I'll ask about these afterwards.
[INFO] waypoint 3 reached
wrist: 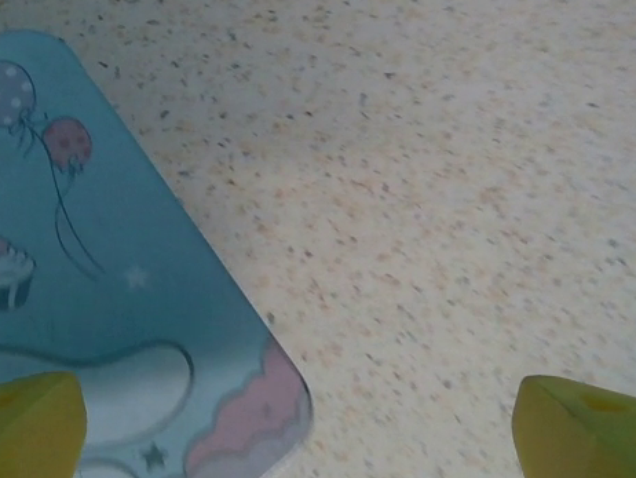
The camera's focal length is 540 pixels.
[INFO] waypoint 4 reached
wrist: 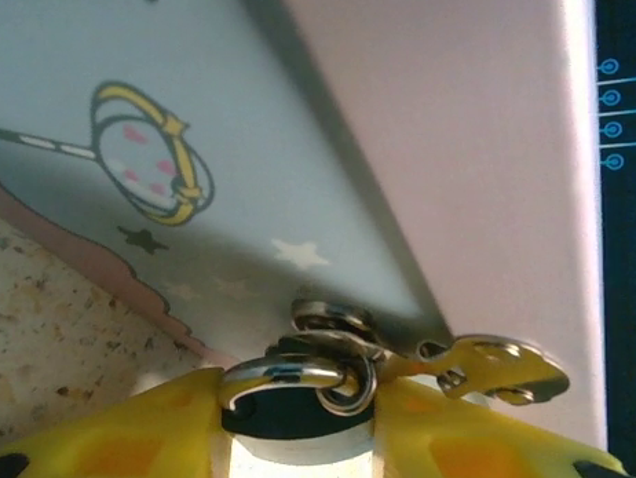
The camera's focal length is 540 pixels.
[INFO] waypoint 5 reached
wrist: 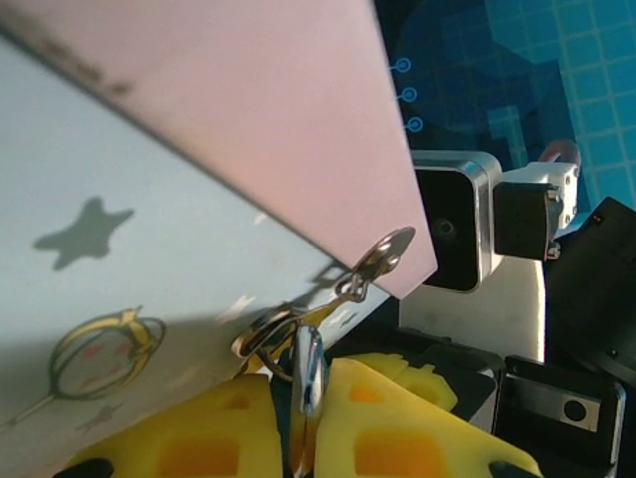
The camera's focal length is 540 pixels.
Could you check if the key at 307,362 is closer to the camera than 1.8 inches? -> No.
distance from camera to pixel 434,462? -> 2.6 inches.
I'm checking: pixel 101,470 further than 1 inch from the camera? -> Yes.
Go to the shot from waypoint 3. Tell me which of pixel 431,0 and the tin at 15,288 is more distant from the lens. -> Pixel 431,0.
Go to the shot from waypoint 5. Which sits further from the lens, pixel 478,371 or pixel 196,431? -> Pixel 478,371.
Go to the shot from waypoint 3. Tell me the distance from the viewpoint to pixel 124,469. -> 4.8 inches.
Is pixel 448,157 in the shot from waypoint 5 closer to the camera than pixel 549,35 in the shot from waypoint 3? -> Yes.
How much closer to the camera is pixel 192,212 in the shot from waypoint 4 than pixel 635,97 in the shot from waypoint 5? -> 20.5 inches.
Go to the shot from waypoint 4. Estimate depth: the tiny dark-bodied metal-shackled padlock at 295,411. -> 3.3 inches.
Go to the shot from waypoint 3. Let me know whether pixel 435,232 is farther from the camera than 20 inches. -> No.
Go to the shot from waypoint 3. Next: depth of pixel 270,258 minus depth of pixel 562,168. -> -1.8 inches.
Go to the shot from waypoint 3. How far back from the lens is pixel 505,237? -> 9.7 inches.
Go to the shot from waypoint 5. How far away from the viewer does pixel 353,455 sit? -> 2.6 inches.
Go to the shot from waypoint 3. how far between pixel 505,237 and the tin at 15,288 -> 7.9 inches.
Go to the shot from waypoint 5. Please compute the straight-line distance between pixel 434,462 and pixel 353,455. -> 0.4 inches.
